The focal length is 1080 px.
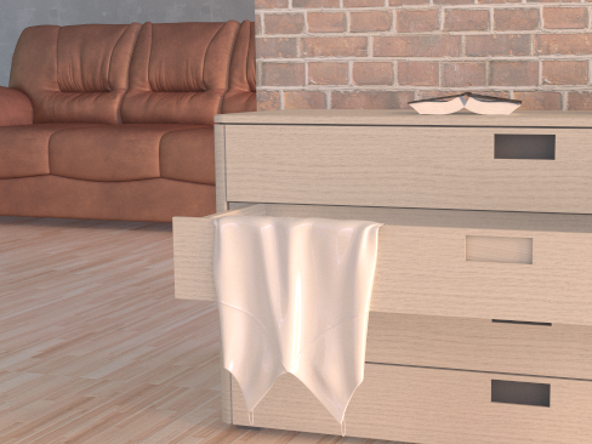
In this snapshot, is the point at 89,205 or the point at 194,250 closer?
the point at 194,250

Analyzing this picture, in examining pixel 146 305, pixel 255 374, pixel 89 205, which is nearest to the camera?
pixel 255 374

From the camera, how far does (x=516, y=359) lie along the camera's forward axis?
1.86m

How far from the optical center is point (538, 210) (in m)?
1.81

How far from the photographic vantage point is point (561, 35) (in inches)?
86.6

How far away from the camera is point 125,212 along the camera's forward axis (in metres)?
4.86

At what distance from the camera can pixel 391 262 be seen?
66.9 inches

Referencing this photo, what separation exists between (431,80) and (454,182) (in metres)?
0.52

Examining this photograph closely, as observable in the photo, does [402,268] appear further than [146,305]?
No

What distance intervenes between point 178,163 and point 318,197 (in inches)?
111

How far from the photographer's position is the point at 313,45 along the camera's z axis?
2.41m

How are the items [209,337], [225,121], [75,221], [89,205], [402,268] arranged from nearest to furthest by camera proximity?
[402,268] < [225,121] < [209,337] < [89,205] < [75,221]

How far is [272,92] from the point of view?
246 centimetres

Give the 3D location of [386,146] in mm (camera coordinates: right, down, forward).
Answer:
(160, -134, 1898)

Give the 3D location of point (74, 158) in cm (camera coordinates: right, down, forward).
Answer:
(-98, -28, 490)

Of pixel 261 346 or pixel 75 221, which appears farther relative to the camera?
pixel 75 221

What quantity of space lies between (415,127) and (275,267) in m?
0.36

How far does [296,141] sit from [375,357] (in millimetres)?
419

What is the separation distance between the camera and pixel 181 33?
552cm

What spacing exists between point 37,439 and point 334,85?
972 millimetres

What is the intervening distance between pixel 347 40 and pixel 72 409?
0.98 meters

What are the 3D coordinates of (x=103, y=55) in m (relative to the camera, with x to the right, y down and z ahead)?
(-0.98, -0.85, 5.63)

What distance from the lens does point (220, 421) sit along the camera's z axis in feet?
7.11
